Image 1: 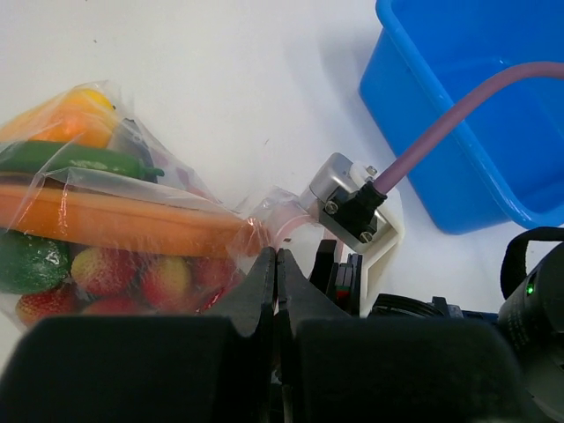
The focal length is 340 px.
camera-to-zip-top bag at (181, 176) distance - 36 cm.
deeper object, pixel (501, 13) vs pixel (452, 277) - Pixel (501, 13).
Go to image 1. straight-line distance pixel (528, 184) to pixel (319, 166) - 33 cm.
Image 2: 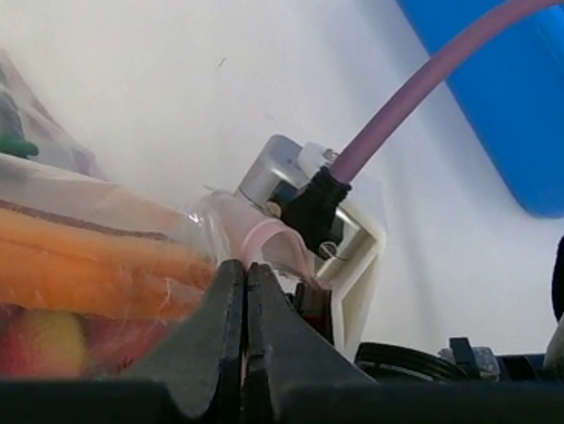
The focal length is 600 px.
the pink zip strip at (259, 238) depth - 15 cm.
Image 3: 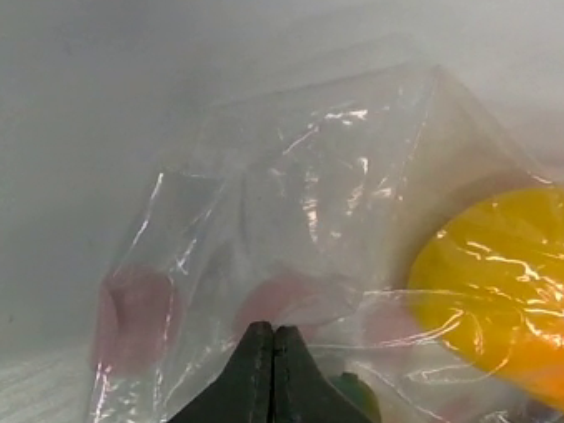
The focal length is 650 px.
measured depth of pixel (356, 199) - 16 cm.
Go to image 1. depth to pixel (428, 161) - 40 cm.
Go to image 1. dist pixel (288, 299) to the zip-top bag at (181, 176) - 30 cm.
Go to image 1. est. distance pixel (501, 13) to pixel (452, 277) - 40 cm.
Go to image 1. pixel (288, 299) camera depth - 9 cm.
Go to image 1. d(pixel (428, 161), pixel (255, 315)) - 38 cm.
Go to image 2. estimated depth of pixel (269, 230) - 15 cm.
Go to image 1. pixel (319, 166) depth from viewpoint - 42 cm.
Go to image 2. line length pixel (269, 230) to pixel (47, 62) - 28 cm.
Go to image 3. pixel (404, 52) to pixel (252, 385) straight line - 9 cm.
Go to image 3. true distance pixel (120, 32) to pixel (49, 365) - 7 cm.
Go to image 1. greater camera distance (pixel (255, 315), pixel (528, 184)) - Pixel (528, 184).
